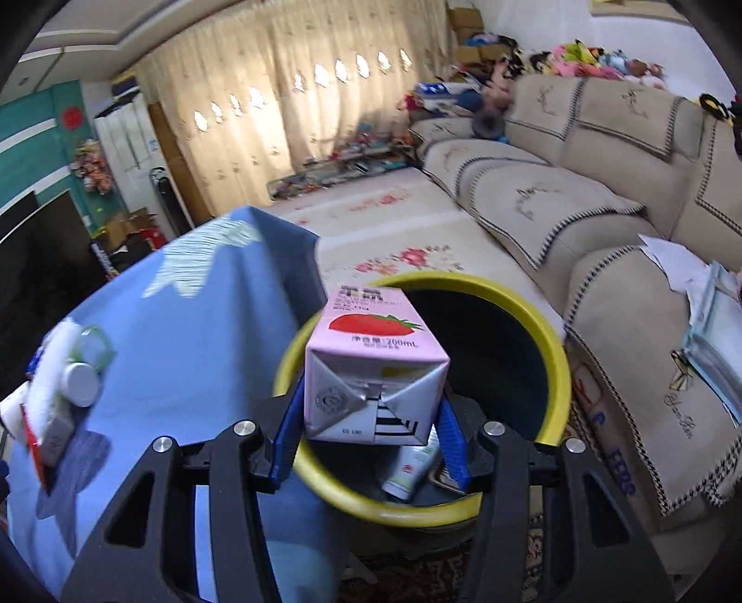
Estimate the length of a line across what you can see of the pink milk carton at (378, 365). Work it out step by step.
Actual size ≈ 4.9 cm
Edges: (305, 361), (447, 370)
Size in pixels = √((447 − 305)² + (370 − 361)²) = 142 px
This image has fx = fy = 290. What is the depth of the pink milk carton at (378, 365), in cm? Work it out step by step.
Depth = focal length × actual size / size in pixels = 290 × 4.9 / 142 = 10.0 cm
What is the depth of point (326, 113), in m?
2.182
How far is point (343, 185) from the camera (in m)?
2.133
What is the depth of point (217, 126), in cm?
203.4
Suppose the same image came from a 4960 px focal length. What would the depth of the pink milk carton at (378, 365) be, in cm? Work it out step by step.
Depth = focal length × actual size / size in pixels = 4960 × 4.9 / 142 = 171.2 cm
